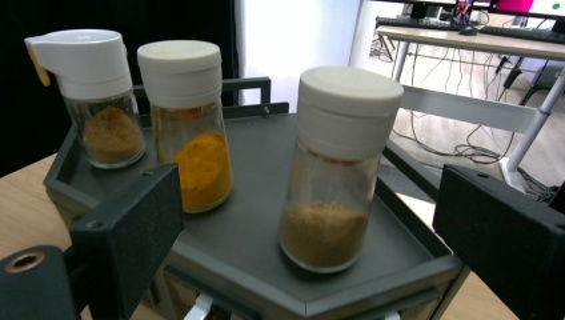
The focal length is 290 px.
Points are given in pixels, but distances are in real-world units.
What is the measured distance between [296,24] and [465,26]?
0.933 meters

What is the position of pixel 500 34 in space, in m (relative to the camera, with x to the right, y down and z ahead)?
(1.048, -0.606, 1.385)

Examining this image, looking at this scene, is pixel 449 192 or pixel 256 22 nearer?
pixel 449 192

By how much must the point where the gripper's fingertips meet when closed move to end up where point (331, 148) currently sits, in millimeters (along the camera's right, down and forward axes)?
(16, -12, 34)

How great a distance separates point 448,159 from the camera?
6.076ft

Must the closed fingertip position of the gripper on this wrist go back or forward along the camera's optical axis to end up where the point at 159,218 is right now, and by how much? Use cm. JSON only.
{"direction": "back", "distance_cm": 3.1}

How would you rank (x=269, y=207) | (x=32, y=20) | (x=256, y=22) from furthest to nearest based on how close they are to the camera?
(x=256, y=22)
(x=32, y=20)
(x=269, y=207)

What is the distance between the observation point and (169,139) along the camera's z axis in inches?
7.75

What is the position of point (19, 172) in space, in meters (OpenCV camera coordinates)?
(-0.382, 0.018, 0.419)

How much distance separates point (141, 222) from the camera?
0.072 m

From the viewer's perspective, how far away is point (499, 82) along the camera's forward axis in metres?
2.879

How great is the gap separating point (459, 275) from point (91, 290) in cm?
19.6

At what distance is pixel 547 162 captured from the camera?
184.0 centimetres

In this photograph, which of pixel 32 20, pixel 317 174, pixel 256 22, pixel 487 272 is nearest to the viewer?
pixel 487 272

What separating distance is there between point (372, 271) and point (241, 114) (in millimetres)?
243

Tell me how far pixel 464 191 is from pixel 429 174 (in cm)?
13.4

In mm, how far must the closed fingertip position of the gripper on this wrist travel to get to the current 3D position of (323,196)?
52

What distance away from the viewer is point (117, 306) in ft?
0.203

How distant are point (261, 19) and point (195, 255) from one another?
194.7 cm

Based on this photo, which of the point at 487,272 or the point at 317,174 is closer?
the point at 487,272

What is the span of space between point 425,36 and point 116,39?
139.8cm

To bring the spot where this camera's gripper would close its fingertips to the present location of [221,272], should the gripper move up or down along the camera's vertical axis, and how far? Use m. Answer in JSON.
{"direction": "down", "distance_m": 0.057}

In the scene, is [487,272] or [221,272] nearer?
[487,272]

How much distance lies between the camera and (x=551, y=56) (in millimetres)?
1118

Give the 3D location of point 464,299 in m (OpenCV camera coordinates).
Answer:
(0.178, 0.136, 0.281)

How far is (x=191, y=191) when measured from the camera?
207 millimetres

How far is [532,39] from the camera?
1.305 metres
